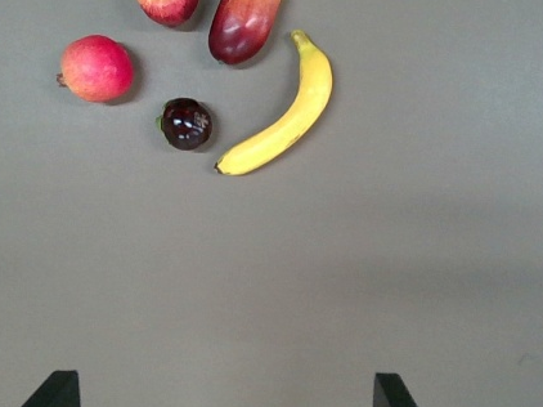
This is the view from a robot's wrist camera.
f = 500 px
Operator: the spot at pixel (31, 215) further than 15 inches from cam
Robot: yes
Operator: the depth at the spot at pixel (146, 123) (inches)? Write numbers in words.
Robot: twenty-four inches
Operator: Find the distance between the spot at pixel (278, 18) and the camera. Give it in inches. Write numbers in words.
Robot: twenty-four inches
